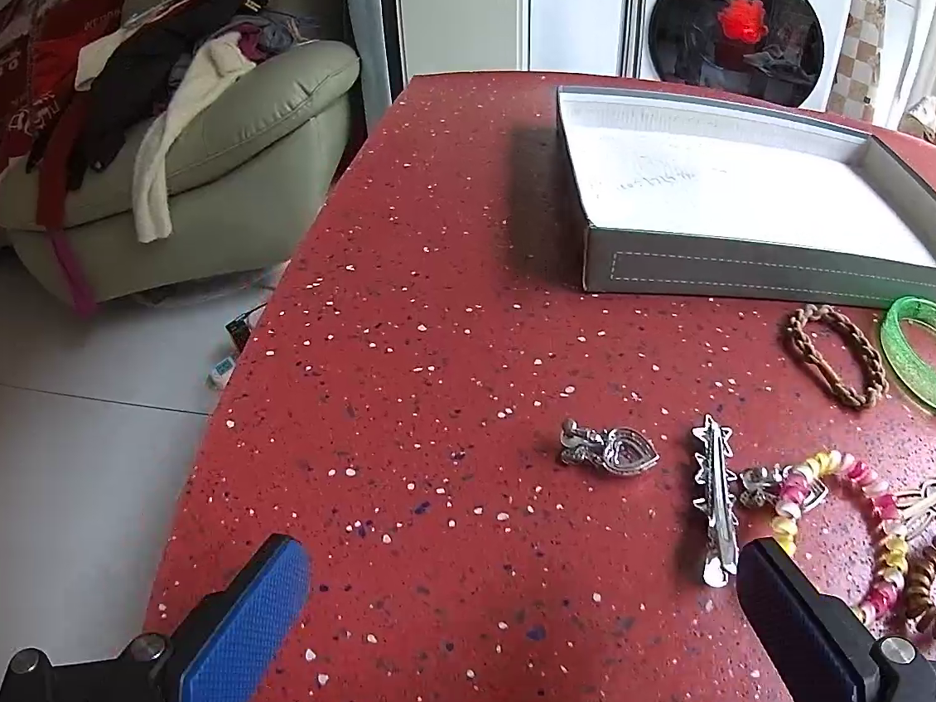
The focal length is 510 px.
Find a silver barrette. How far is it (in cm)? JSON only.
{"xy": [618, 452], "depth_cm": 17.2}
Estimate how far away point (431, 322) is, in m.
0.22
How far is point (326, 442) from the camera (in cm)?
18.3
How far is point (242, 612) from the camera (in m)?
0.08
